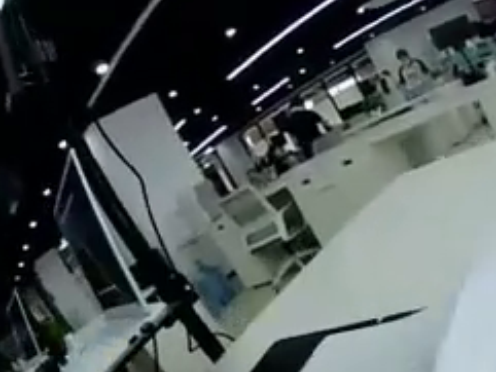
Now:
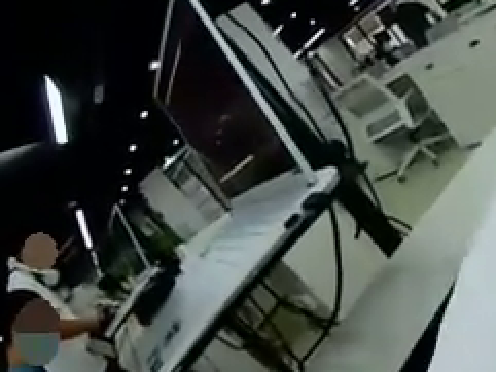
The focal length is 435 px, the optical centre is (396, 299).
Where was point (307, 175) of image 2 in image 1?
[144, 307]
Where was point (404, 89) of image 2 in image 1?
[283, 202]
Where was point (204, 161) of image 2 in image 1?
[86, 277]
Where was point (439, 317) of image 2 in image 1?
out of view
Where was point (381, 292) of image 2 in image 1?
out of view
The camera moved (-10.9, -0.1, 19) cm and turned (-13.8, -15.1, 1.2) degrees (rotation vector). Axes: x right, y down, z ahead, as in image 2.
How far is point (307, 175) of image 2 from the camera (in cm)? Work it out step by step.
Same point in image 1: (144, 307)
Lens distortion: too large to triangulate
Depth by eye ~ 36.3 cm
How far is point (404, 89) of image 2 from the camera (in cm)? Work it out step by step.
Same point in image 1: (283, 202)
Lens distortion: too large to triangulate
Depth by eye ~ 284.8 cm
